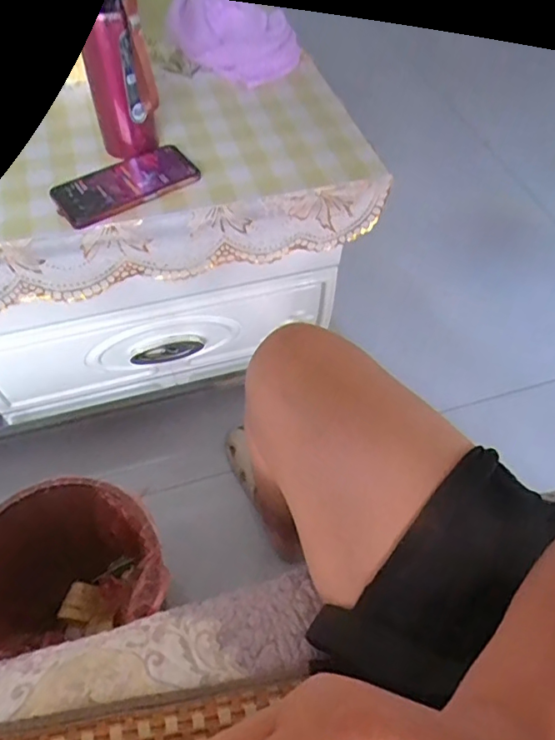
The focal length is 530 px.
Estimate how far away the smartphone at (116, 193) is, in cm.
62.1
